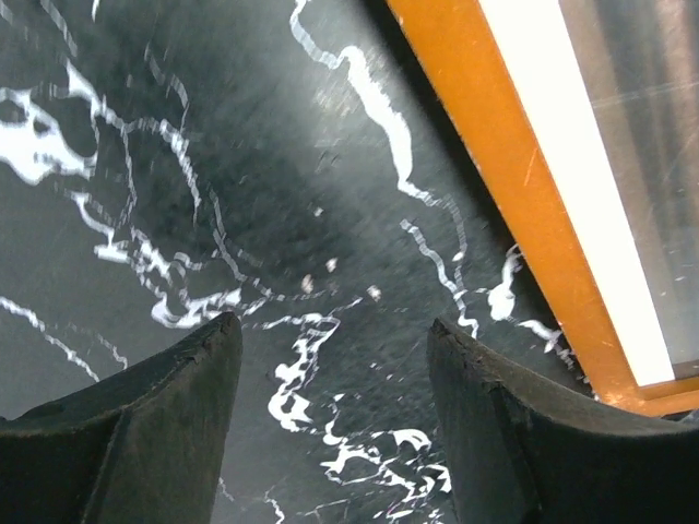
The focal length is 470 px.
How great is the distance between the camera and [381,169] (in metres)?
0.163

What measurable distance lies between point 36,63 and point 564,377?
267 millimetres

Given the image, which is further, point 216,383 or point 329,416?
point 329,416

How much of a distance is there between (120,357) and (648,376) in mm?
246

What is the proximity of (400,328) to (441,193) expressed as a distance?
0.202 feet

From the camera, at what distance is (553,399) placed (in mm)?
81

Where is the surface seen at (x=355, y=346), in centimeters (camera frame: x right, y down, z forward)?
(0.2, 3.6, 20.1)

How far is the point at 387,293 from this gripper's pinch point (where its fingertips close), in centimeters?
4.8

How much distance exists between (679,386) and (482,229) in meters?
0.152

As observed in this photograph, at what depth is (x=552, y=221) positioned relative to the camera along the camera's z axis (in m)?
0.171

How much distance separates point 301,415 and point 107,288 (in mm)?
103

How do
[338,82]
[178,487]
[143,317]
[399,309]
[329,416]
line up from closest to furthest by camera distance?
[178,487] < [338,82] < [143,317] < [399,309] < [329,416]

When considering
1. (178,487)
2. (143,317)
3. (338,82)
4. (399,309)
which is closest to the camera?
(178,487)

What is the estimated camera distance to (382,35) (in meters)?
0.141

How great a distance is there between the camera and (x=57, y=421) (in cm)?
6.4

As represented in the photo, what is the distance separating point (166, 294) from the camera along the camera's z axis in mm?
162

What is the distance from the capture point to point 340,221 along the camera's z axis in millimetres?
168

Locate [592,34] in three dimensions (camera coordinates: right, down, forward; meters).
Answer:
(0.069, -0.065, 0.135)

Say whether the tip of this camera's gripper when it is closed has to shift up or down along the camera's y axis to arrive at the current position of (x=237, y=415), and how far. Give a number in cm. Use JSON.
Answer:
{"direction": "down", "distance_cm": 4.7}

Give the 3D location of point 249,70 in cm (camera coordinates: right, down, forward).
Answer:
(-2.9, -5.5, 13.4)

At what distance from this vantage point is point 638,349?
22.6 centimetres

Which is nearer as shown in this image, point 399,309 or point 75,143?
point 75,143

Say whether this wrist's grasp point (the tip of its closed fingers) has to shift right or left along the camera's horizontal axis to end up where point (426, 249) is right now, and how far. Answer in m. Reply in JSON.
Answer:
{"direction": "right", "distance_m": 0.036}

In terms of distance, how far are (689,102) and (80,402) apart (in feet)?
0.586

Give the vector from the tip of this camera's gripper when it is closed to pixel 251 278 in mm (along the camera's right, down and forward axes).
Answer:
(-30, -13, 20)

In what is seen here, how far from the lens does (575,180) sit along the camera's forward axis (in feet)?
0.528

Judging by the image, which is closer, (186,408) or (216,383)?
(186,408)
